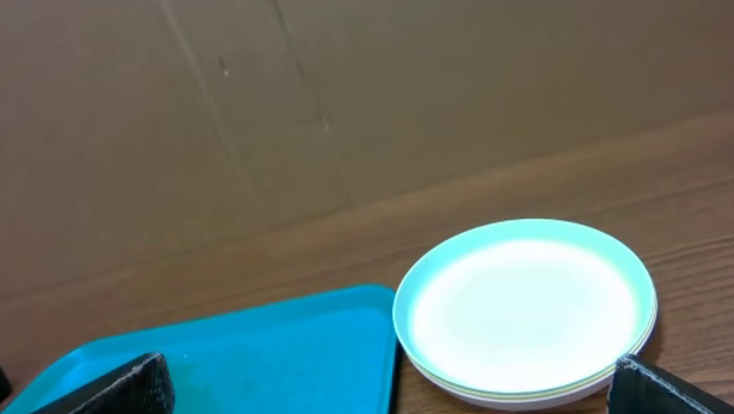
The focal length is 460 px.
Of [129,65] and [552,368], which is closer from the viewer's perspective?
[552,368]

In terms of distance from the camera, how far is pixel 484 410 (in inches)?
11.30

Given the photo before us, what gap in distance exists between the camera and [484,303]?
360 mm

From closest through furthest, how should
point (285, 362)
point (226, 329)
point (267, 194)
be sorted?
1. point (285, 362)
2. point (226, 329)
3. point (267, 194)

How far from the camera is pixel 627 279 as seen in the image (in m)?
0.32

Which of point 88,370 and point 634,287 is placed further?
point 88,370

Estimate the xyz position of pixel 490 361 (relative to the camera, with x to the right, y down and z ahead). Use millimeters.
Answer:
(85, 106, 309)

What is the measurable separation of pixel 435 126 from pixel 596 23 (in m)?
0.22

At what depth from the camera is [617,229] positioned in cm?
39.9

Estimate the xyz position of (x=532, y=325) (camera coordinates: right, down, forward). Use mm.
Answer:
(120, 86, 324)

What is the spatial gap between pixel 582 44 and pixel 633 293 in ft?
1.08

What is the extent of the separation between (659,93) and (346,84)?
377 mm

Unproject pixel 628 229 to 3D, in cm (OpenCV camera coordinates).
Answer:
(23.2, 2.0, 39.3)

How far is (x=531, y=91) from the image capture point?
547 mm

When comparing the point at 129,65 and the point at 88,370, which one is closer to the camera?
the point at 88,370

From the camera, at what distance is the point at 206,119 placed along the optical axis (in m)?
0.64

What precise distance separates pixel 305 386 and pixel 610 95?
0.47m

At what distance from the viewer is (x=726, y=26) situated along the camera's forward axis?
18.94 inches

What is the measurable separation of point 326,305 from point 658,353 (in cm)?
27.7

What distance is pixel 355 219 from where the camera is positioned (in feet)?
2.03

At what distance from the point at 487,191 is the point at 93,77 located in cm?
54.5

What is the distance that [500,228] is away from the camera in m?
0.41

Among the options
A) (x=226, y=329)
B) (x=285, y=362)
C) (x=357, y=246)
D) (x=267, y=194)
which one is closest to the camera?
(x=285, y=362)
